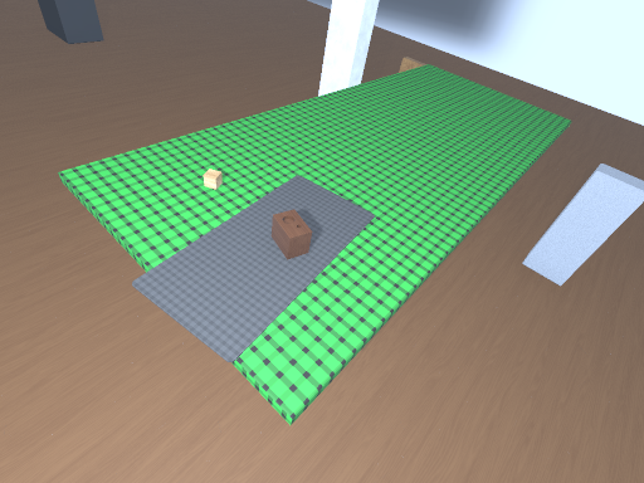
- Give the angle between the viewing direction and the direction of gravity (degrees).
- Roughly 47 degrees
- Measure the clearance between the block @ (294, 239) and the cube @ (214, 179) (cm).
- Roughly 18.5 cm
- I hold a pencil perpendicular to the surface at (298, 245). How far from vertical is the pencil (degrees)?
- Roughly 90 degrees
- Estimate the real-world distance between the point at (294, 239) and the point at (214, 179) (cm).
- Roughly 25.7 cm
